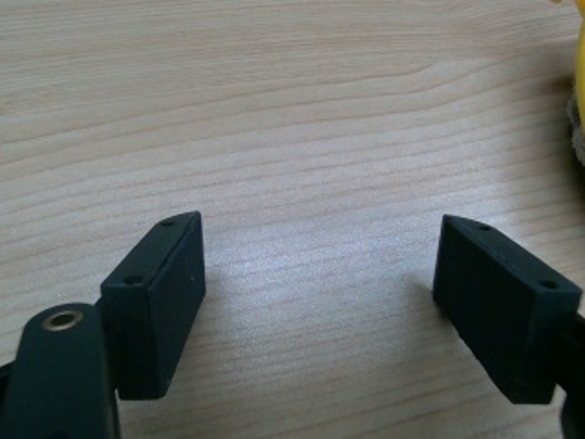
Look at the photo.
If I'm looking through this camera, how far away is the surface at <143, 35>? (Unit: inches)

roughly 6.3in

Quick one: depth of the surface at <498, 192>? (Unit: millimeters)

roughly 128mm

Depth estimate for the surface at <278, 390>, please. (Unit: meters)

roughly 0.098m

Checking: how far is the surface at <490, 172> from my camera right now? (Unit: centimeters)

roughly 13.2cm

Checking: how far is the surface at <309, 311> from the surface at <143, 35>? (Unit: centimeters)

roughly 13.1cm

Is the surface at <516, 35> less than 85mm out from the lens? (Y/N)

N

